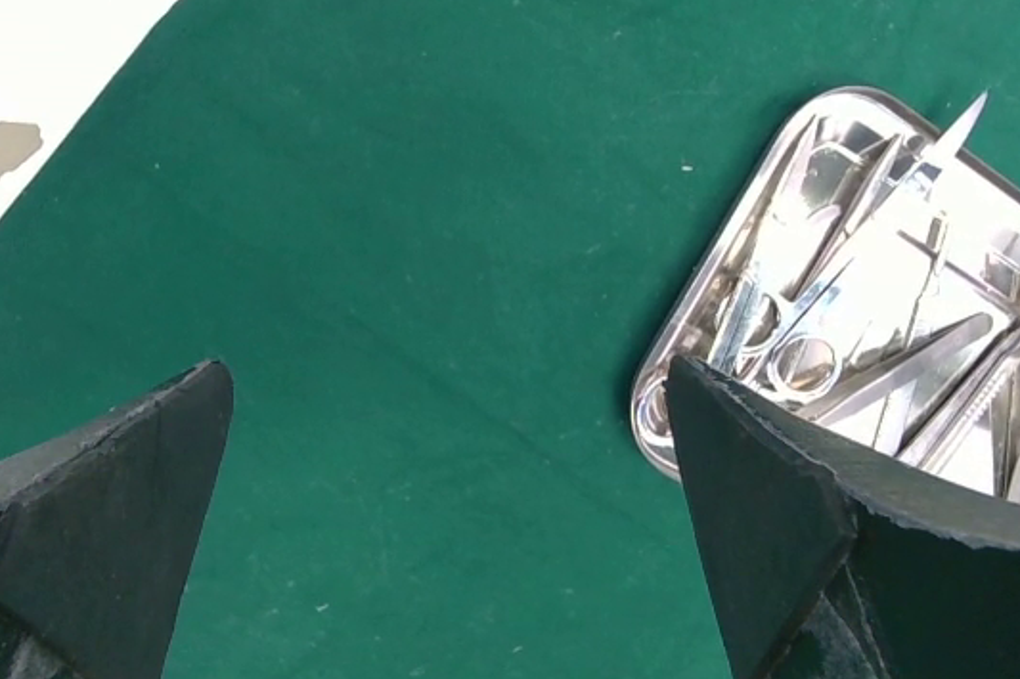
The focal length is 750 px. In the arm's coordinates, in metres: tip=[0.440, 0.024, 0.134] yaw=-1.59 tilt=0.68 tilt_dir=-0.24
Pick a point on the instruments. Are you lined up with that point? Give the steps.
Instruments: pixel (881, 337)
Going straight down, the gripper lands at: (403, 257)
Error right in the picture ≈ 0.193 m
Error up in the picture ≈ -0.038 m
Picture right, in the arm's axes = (cos(yaw), sin(yaw)) = (cos(-1.59), sin(-1.59)) = (-0.019, -1.000)
Picture up, in the arm's axes = (-sin(yaw), cos(yaw)) = (1.000, -0.019)
Move = error right × picture right + error up × picture up = 0.193 × (-0.019, -1.000) + (-0.038) × (1.000, -0.019) = (-0.042, -0.192) m
Target = tip + move = (0.440, 0.024) + (-0.042, -0.192) = (0.398, -0.168) m
Distance to move = √((-0.042)² + (-0.192)²) = 0.197 m
Lined up (within 0.02 m)? 0.197 ≥ 0.02, so no
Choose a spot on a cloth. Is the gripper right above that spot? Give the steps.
Cloth: pixel (441, 125)
Going straight down, the gripper lands at: (403, 257)
Error right in the picture ≈ 0.013 m
Error up in the picture ≈ 0.045 m
Picture right, in the arm's axes = (cos(yaw), sin(yaw)) = (cos(-1.59), sin(-1.59)) = (-0.019, -1.000)
Picture up, in the arm's axes = (-sin(yaw), cos(yaw)) = (1.000, -0.019)
Move = error right × picture right + error up × picture up = 0.013 × (-0.019, -1.000) + 0.045 × (1.000, -0.019) = (0.045, -0.014) m
Target = tip + move = (0.440, 0.024) + (0.045, -0.014) = (0.485, 0.010) m
Distance to move = √(0.045² + (-0.014)²) = 0.047 m
Lined up (within 0.02 m)? 0.047 ≥ 0.02, so no
